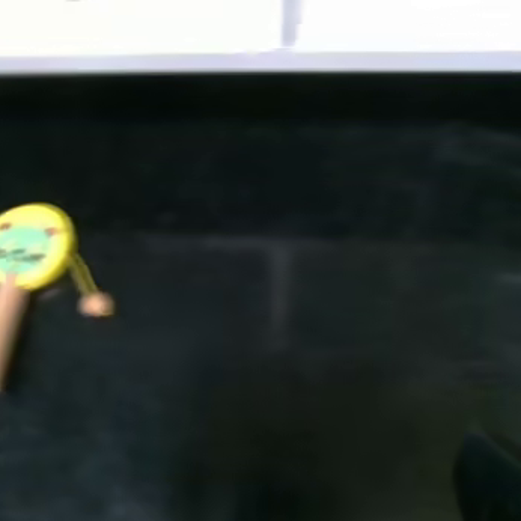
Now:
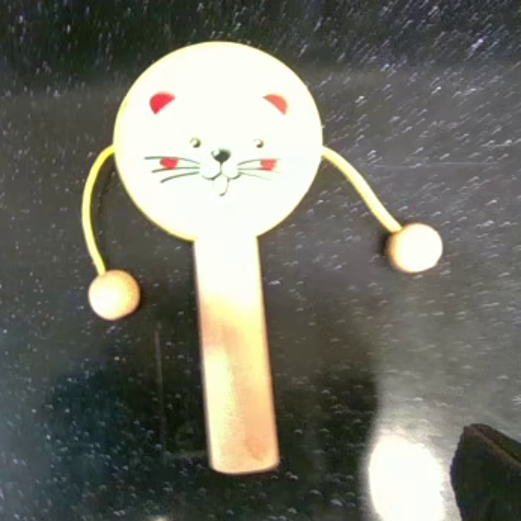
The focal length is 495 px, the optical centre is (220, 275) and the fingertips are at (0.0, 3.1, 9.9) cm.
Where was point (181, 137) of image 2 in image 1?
[5, 241]
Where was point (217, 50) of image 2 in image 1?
[41, 206]
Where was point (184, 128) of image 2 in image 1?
[10, 238]
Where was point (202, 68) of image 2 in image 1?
[29, 213]
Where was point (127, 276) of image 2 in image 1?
out of view
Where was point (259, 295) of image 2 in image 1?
[14, 314]
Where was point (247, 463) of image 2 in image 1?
out of view
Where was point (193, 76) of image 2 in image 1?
[23, 216]
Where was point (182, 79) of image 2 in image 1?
[18, 217]
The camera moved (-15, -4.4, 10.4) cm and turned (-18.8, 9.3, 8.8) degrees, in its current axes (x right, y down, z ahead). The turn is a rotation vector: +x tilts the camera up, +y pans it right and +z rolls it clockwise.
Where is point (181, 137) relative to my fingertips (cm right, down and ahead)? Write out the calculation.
In image 1: (5, 241)
Lens distortion: small
Without the rotation = (5, 241) rotated by (18.8, -9.3, -8.8) degrees = (-137, 104)
Disparity in x = -137 - 181 = -318 px
Pixels from centre = -137 - 220 = -357 px
Depth = (focal length × move right - pixels from centre × move ahead) / disparity = (495 × (-15) - (-357) × 10.4) / (-318) = (-7425 - (-3712.8)) / (-318) = -3712.2 / (-318) = 11.7 cm
Right of the camera = (x - centre x) × depth / focal length = (181 - 220) × 11.7 / 495 = -0.9 cm
Down from the camera = (y - centre y) × depth / focal length = (137 - 275) × 11.7 / 495 = -3.3 cm
From the fingertips = (right, down, depth) - fingertips = (-0.9, -3.3, 11.7) - (0.0, 3.1, 9.9) = (-0.9, -6.4, 1.8) cm
Between the fingers? no
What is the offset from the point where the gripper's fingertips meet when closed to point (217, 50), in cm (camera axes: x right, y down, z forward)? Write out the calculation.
In image 1: (41, 206)
Lens distortion: small
Without the rotation = (41, 206) rotated by (18.8, -9.3, -8.8) degrees = (-106, 54)
Disparity in x = -106 - 217 = -323 px
Pixels from centre = -106 - 220 = -326 px
Depth = (focal length × move right - pixels from centre × move ahead) / disparity = (495 × (-15) - (-326) × 10.4) / (-323) = (-7425 - (-3390.4)) / (-323) = -4034.6 / (-323) = 12.5 cm
Right of the camera = (x - centre x) × depth / focal length = (217 - 220) × 12.5 / 495 = -0.1 cm
Down from the camera = (y - centre y) × depth / focal length = (50 - 275) × 12.5 / 495 = -5.7 cm
From the fingertips = (right, down, depth) - fingertips = (-0.1, -5.7, 12.5) - (0.0, 3.1, 9.9) = (-0.1, -8.8, 2.6) cm
Between the fingers? no
